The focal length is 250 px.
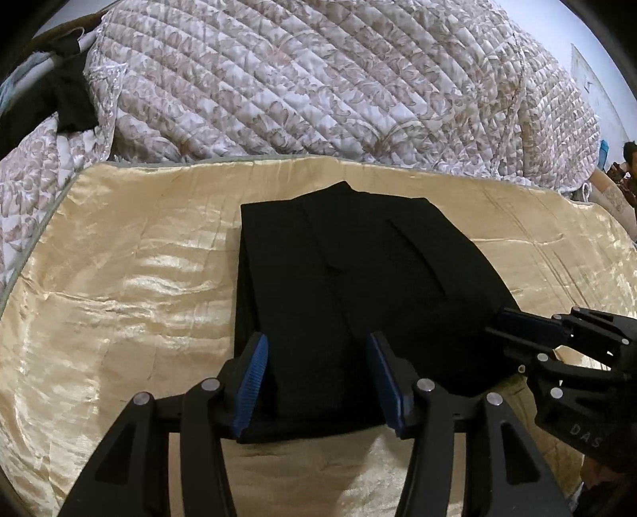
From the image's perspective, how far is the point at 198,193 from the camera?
0.837 ft

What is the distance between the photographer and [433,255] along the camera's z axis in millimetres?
162

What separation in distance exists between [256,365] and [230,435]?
0.119ft

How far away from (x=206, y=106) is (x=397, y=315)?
0.38 metres

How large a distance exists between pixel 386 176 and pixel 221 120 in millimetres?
260

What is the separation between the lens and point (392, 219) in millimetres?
195

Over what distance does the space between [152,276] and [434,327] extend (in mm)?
214

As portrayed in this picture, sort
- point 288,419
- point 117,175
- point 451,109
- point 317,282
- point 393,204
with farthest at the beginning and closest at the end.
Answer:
point 451,109
point 117,175
point 393,204
point 317,282
point 288,419

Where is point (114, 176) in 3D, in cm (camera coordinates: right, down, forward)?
(-29.1, -14.1, 24.7)

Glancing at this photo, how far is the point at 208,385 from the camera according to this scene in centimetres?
7.2

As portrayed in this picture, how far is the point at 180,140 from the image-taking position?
0.987 feet

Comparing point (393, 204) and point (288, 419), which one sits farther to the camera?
point (393, 204)

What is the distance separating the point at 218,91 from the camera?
0.891ft

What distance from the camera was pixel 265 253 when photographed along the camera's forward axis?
0.16 meters

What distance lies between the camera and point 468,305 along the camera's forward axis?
130 millimetres

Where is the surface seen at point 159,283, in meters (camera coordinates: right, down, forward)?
(-0.128, 0.009, 0.174)

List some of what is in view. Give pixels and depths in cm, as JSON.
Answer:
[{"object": "quilted floral bedspread", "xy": [318, 79], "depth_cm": 28.8}, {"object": "black pants", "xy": [358, 278], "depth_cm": 14.9}, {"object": "golden satin sheet", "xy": [119, 278], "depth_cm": 16.5}]

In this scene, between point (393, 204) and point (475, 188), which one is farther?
point (475, 188)
